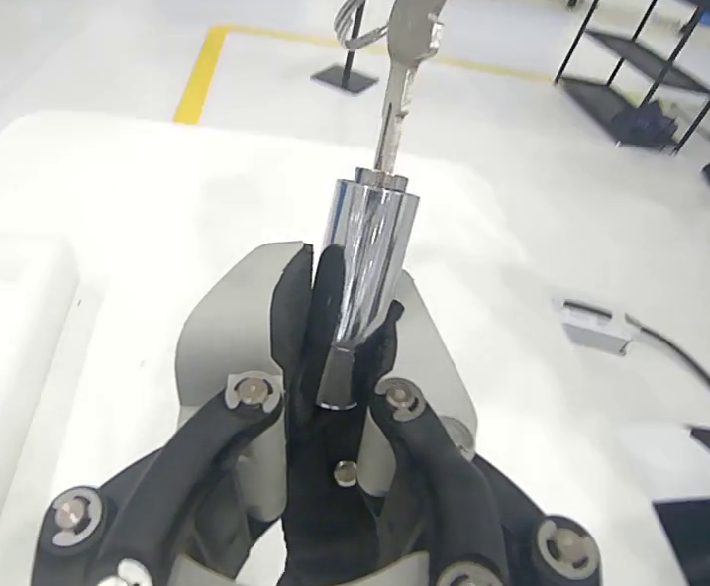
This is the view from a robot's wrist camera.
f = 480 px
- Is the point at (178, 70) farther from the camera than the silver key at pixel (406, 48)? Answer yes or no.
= yes
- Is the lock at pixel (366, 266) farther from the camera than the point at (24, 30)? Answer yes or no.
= no
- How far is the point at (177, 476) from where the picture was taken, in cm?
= 7.1
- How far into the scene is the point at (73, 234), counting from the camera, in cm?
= 40.8
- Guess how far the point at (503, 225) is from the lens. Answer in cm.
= 57.4
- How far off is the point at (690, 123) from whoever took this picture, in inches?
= 116.0
